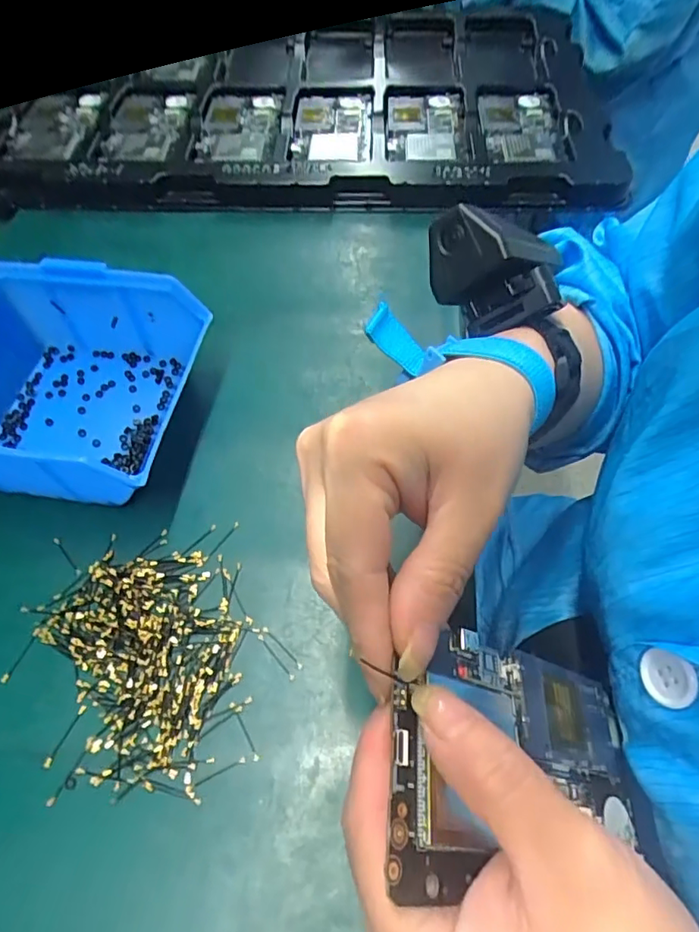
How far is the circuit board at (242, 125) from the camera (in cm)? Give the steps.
Endpoints: (201, 128), (279, 128)
Actual span ≈ 7.0 cm
Span in the image = 279 - 201 = 78 px
Focal length ≈ 530 px
Distance = focal length * actual span / span in the image = 530 * 7.0 / 78 = 47.6 cm
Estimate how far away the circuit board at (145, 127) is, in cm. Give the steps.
Endpoints: (110, 122), (188, 122)
Actual span ≈ 7.0 cm
Span in the image = 188 - 110 = 78 px
Distance = focal length * actual span / span in the image = 530 * 7.0 / 78 = 47.6 cm
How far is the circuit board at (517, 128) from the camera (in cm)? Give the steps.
Endpoints: (480, 128), (557, 128)
Actual span ≈ 7.0 cm
Span in the image = 557 - 480 = 77 px
Distance = focal length * actual span / span in the image = 530 * 7.0 / 77 = 48.2 cm
